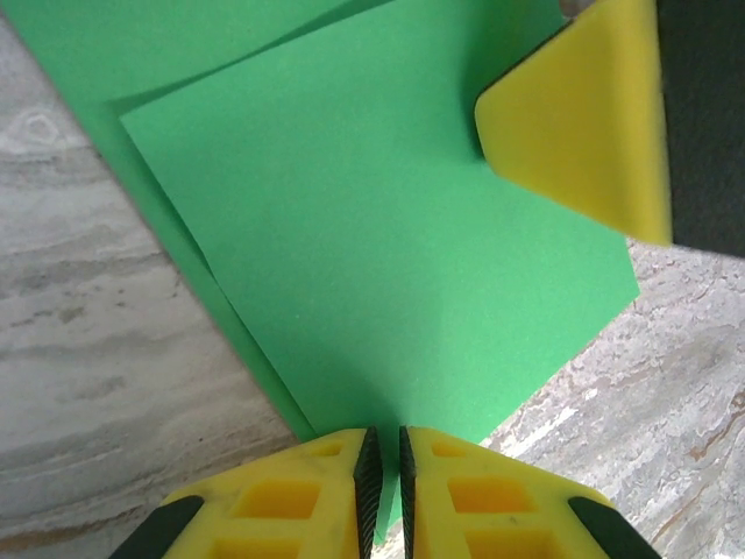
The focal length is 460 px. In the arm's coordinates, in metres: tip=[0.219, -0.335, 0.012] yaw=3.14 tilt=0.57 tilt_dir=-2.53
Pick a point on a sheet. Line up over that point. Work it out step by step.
Sheet: at (384, 257)
Going straight down, the gripper lands at: (382, 449)
Gap right in the image ≈ -0.001 m
Gap up in the image ≈ 0.040 m
Image right, in the arm's axes = (cos(yaw), sin(yaw)) = (cos(3.14), sin(3.14)) = (-1.000, 0.002)
Image up, in the arm's axes = (-sin(yaw), cos(yaw)) = (-0.002, -1.000)
Move = gap right * image right + gap up * image up = -0.001 * (-1.000, 0.002) + 0.040 * (-0.002, -1.000) = (0.001, -0.040) m
Target = tip + move = (0.219, -0.335) + (0.001, -0.040) = (0.220, -0.375) m
Distance to move = sqrt(0.001^2 + (-0.040)^2) = 0.040 m
Lined up before the move (within 0.02 m)? 0.040 >= 0.02, so no
